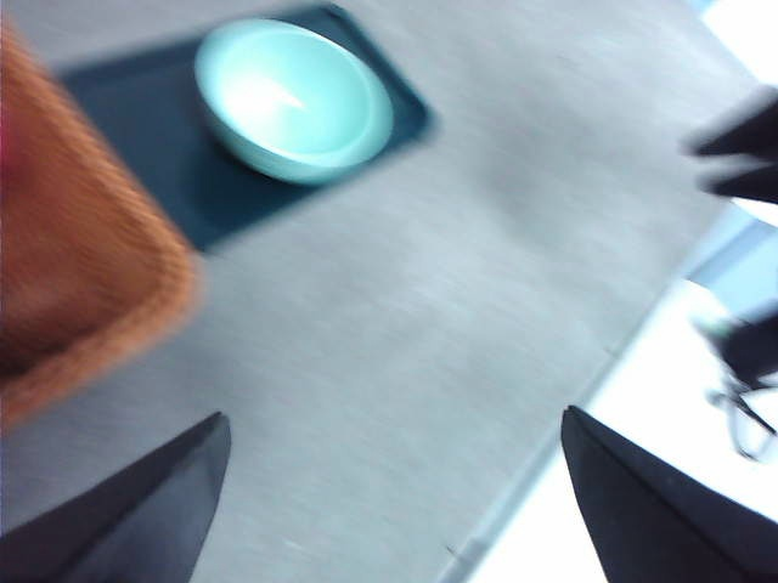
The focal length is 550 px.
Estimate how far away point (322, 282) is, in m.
0.389
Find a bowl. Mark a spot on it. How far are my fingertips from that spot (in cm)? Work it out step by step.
Where the fingertips would meet: pixel (402, 424), depth ≈ 12.3 cm
Bowl: pixel (296, 106), depth ≈ 43.2 cm
Ahead = object depth - fingertip depth = 43.2 - 12.3 = 30.9 cm
Right of the fingertips ≈ -8.1 cm
Down from the fingertips ≈ -17.5 cm
Straight-line distance = √(ahead² + right² + down²) = √(30.9² + (-8.1)² + (-17.5)²) = 36.4 cm
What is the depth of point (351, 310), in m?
0.389
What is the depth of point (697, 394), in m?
0.485
